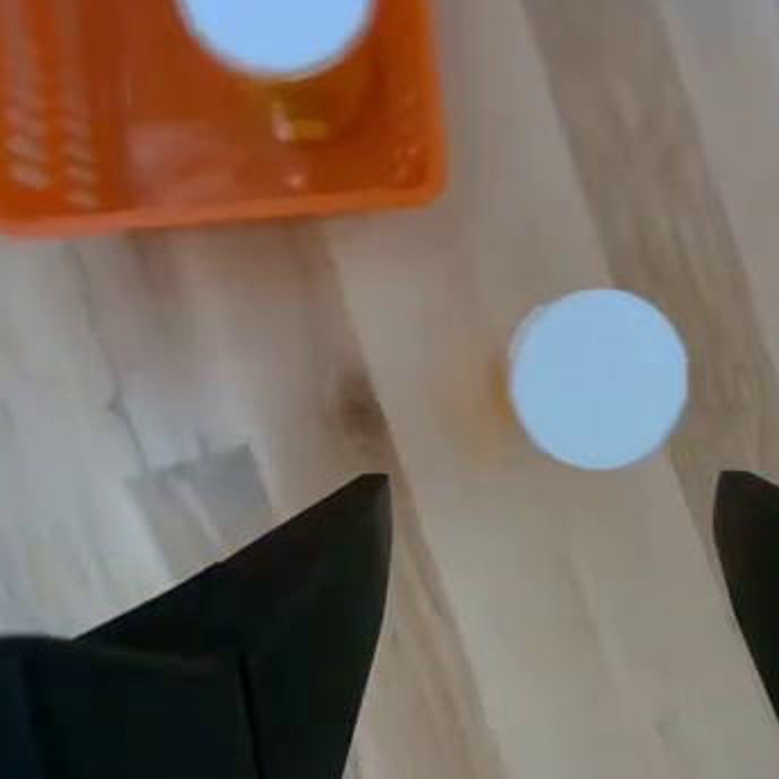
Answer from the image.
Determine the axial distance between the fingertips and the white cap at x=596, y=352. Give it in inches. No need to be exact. 3 inches
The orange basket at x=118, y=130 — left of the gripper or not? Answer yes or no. yes
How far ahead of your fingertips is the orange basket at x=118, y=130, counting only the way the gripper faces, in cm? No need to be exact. 14 centimetres
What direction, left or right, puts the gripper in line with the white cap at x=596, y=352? right
